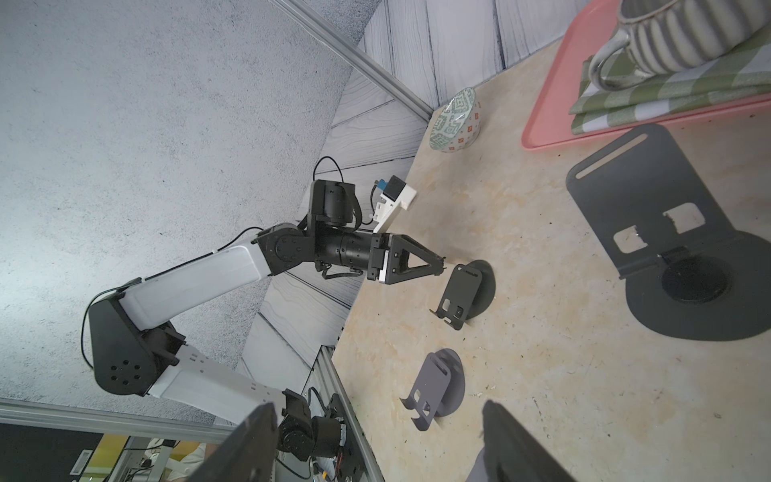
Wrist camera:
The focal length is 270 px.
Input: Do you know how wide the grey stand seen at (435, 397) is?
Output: 2.7 inches
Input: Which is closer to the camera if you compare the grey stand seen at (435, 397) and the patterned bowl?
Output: the grey stand
